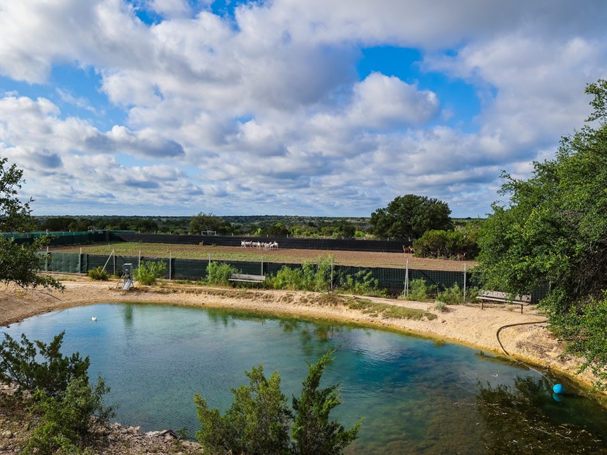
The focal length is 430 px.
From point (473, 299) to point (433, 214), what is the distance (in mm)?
41384

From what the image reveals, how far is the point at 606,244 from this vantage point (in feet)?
35.9

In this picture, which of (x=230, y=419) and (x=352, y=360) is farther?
(x=352, y=360)

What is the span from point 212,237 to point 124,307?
112 ft

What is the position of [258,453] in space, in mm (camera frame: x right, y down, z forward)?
(-725, 3651, 6852)

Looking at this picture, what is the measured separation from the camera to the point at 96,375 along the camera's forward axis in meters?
12.3

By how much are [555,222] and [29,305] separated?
75.4ft

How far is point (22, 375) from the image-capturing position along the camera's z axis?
893cm

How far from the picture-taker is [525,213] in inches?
533

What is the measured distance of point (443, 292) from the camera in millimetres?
21469

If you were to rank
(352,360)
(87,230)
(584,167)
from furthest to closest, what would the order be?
(87,230)
(352,360)
(584,167)

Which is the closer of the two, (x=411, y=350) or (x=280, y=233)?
(x=411, y=350)

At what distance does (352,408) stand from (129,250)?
4019cm

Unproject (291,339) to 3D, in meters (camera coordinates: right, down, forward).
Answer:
(-0.49, 4.51, 17.02)

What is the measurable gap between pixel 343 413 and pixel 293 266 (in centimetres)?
1502

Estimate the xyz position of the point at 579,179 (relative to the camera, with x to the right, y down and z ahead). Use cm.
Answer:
(764, -132, 1193)

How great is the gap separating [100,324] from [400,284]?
14.9 m

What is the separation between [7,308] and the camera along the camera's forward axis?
1978cm

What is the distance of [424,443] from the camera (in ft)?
29.0

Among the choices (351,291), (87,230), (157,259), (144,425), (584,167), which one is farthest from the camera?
(87,230)

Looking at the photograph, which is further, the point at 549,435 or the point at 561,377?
the point at 561,377

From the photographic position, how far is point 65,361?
9023mm

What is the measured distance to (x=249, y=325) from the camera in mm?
19418
